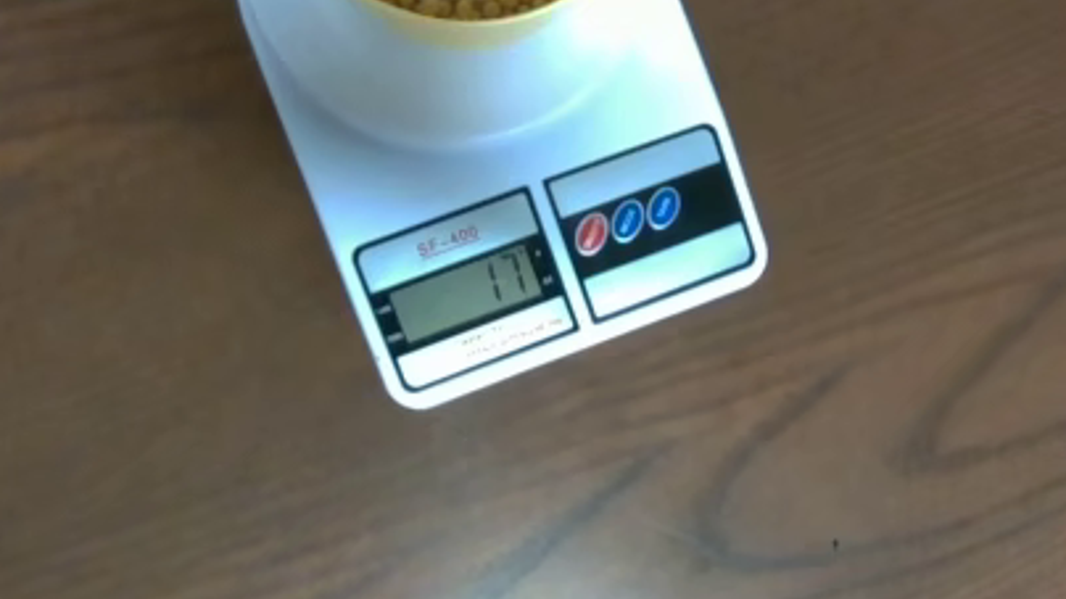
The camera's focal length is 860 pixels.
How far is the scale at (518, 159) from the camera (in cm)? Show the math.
True size ~ 15.0 cm
Edge pixels: (307, 182), (692, 35)
Size in the image = sqrt((692 - 307)**2 + (182 - 35)**2) = 412 px
Distance from the camera = focal length * true size / size in the image = 860 * 15.0 / 412 = 31.3 cm
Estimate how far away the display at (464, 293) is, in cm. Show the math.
True size ~ 5.0 cm
Edge pixels: (400, 318), (531, 269)
Size in the image = sqrt((531 - 400)**2 + (318 - 269)**2) = 140 px
Distance from the camera = focal length * true size / size in the image = 860 * 5.0 / 140 = 30.7 cm
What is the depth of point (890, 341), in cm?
34.5
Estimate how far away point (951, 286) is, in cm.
34.8
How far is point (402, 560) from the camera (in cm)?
32.2
